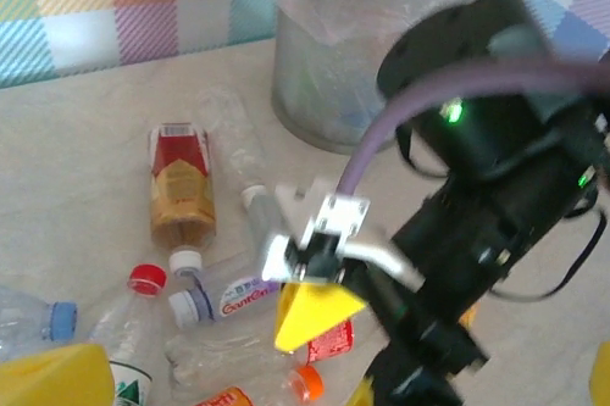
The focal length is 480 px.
Considering only the image's vertical axis, to reach the orange juice bottle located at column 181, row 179, which way does the white cap located at column 184, row 261 need to move?
Options: down | up
up
Is the orange juice bottle narrow enough relative to a 110 mm gripper opening?
Options: Yes | No
Yes
Is it left or right that the orange juice bottle needs to move in order to be horizontally centred in the image?
Options: right | left
right
